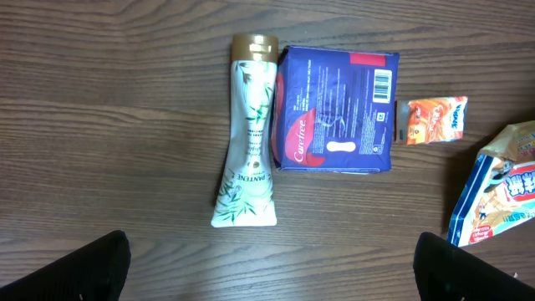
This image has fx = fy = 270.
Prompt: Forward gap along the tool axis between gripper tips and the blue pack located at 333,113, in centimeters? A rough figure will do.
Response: About 19 cm

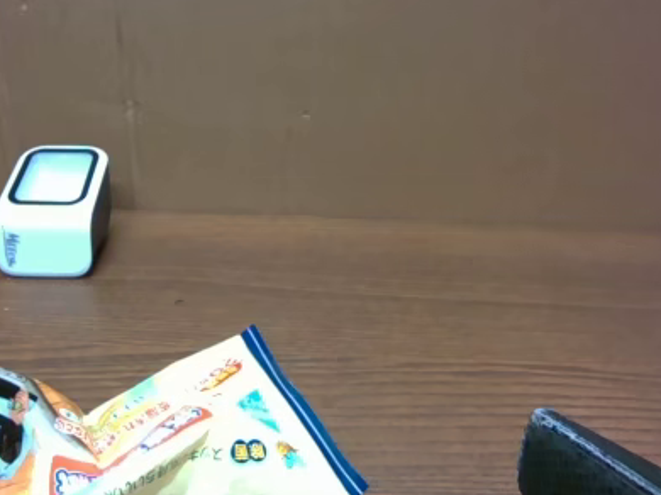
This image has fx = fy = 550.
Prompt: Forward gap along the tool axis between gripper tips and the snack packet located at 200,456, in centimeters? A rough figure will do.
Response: About 13 cm

